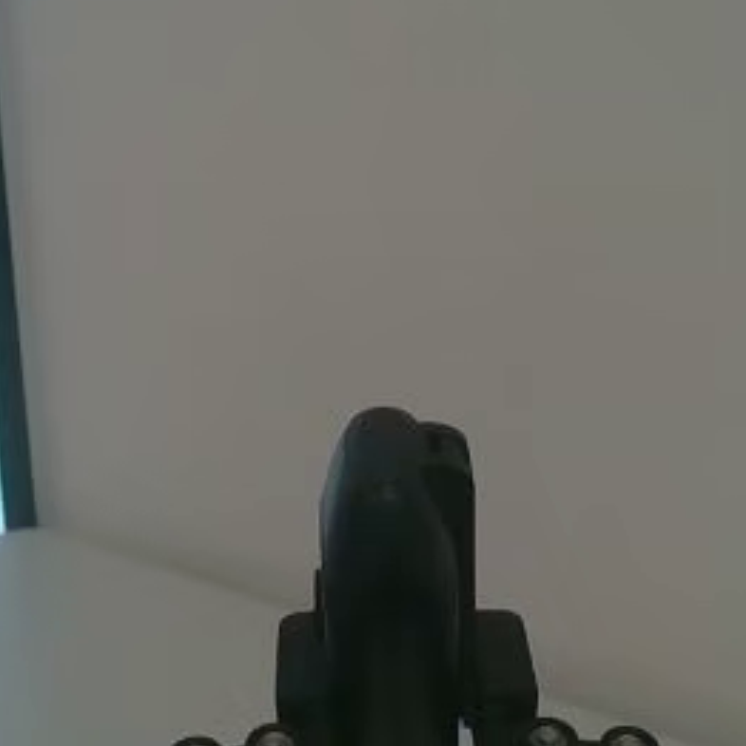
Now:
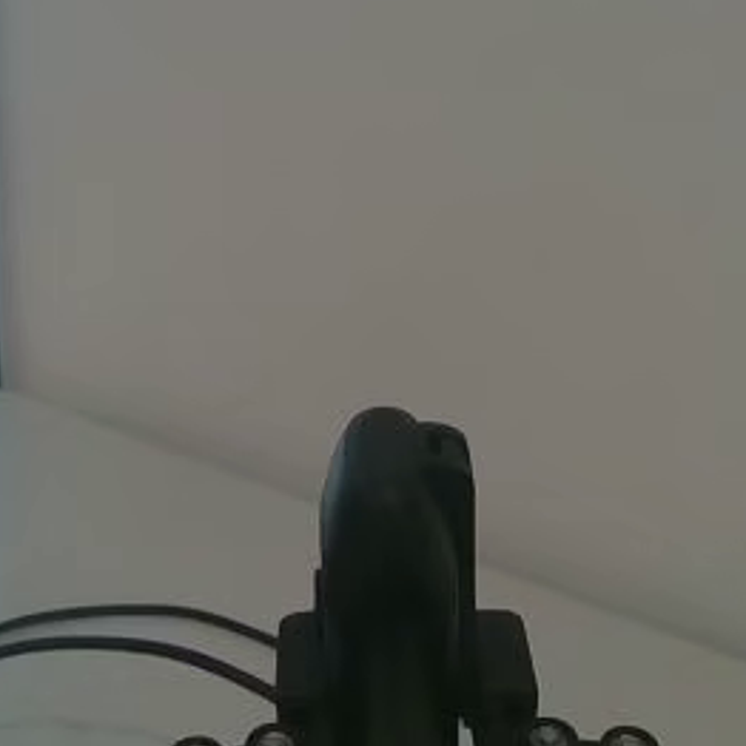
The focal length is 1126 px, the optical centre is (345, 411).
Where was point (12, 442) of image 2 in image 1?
[52, 583]
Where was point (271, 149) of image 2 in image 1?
[309, 265]
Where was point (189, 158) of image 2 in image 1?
[223, 278]
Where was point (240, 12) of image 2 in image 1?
[269, 129]
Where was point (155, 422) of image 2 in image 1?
[199, 552]
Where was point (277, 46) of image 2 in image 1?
[310, 161]
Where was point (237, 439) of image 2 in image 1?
[288, 567]
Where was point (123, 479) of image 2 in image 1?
[171, 619]
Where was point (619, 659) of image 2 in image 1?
out of view
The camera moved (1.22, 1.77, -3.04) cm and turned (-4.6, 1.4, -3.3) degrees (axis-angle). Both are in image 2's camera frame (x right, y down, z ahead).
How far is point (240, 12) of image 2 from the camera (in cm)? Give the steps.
In image 1: (269, 129)
Lens distortion: small
With the camera's turn undone = (269, 129) rotated by (4.6, -1.4, 3.3) degrees = (259, 25)
Disparity in x = 259 - 240 = 19 px
Pixels from centre = 259 - 345 = -86 px
Depth = (focal length · move right - pixels from centre · move ahead) / disparity = (1126 · 1.22 - (-86) · (-3.04)) / 19 = (1373.72 - 261.44) / 19 = 1112.28 / 19 = 58.5 cm
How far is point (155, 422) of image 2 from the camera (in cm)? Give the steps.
In image 1: (199, 552)
Lens distortion: small
With the camera's turn undone = (199, 552) rotated by (4.6, -1.4, 3.3) degrees = (167, 452)
Disparity in y = 452 - 422 = 30 px
Pixels from centre = 452 - 411 = 41 px
Depth = (focal length · move down - pixels from centre · move ahead) / disparity = (1126 · 1.77 - 41 · (-3.04)) / 30 = (1993.02 - (-124.64)) / 30 = 2117.66 / 30 = 70.6 cm
